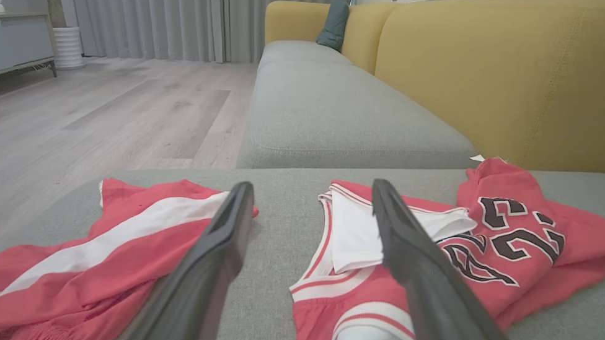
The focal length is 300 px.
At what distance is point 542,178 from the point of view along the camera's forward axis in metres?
0.473

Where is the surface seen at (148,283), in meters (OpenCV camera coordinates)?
(-0.121, 0.090, 0.240)

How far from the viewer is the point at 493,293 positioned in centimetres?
22.1

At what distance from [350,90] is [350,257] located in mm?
798

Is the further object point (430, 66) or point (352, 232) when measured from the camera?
point (430, 66)

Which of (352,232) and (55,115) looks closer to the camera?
(352,232)

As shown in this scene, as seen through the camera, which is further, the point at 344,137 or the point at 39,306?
the point at 344,137

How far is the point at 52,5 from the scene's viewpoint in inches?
102.40

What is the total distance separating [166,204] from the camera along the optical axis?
0.947ft

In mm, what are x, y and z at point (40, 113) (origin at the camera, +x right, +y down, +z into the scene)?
(-1490, -325, 1702)

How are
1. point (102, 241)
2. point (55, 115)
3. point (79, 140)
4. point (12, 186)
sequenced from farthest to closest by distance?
point (55, 115)
point (79, 140)
point (12, 186)
point (102, 241)

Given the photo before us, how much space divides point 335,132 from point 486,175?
34.0 centimetres

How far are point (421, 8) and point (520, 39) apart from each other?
63.0 centimetres

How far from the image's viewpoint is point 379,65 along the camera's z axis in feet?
4.998

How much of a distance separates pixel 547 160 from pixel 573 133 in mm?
73

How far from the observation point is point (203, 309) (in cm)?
6.4

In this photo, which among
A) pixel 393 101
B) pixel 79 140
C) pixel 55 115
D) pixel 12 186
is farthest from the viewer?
pixel 55 115

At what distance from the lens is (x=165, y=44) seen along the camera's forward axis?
344.7 cm

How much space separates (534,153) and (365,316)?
0.656 m

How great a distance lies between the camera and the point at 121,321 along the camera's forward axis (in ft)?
0.705

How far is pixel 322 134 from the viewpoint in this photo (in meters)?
0.666

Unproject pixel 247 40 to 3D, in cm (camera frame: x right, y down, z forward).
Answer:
(-63.8, -151.0, 350.2)

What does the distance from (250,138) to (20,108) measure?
1.898 m
